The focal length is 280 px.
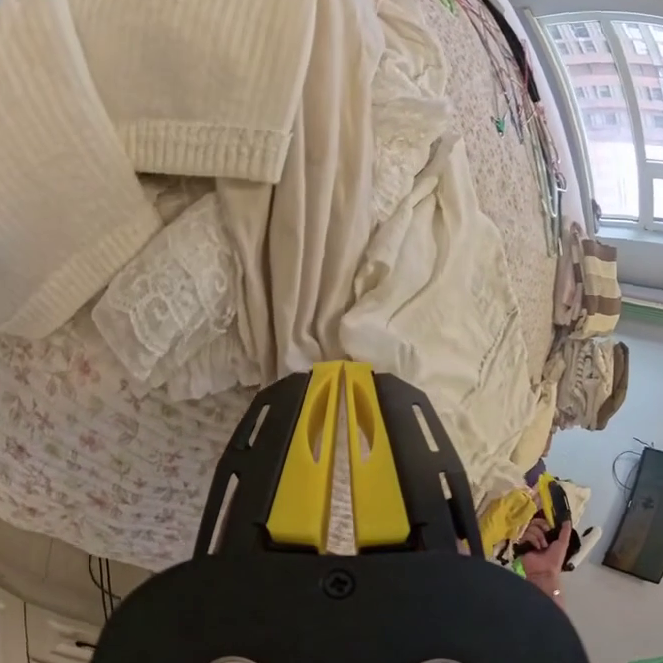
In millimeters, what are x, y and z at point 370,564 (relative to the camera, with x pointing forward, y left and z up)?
(43, -7, -46)

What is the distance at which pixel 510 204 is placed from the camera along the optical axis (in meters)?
0.480

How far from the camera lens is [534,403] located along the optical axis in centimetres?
66.7

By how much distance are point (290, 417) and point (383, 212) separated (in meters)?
0.163

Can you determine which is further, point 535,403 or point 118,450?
point 535,403

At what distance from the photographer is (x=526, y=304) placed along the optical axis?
619mm

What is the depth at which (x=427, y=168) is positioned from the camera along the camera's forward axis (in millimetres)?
248

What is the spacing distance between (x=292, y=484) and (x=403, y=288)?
0.175m

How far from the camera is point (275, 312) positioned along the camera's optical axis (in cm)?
14.1

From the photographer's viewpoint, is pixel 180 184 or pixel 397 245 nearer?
pixel 180 184

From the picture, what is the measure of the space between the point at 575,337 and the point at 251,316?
1.131 m

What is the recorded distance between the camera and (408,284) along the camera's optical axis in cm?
21.7

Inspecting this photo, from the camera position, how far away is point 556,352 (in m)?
0.870

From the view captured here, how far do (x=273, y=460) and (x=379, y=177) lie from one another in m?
0.192

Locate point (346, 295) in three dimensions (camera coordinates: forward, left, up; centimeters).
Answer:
(17.7, -0.9, 2.3)

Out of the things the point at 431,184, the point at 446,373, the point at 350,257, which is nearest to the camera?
the point at 350,257

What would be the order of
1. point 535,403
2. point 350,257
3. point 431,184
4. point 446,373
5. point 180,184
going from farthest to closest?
point 535,403
point 446,373
point 431,184
point 350,257
point 180,184

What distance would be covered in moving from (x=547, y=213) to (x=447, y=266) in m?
0.739

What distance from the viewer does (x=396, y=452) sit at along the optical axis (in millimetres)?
76

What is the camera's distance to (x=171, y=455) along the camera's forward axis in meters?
0.147

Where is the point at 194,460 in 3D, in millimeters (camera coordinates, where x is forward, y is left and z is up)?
(155, 89, -79)

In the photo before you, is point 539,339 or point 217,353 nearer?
point 217,353

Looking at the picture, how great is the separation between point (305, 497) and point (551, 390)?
36.25 inches
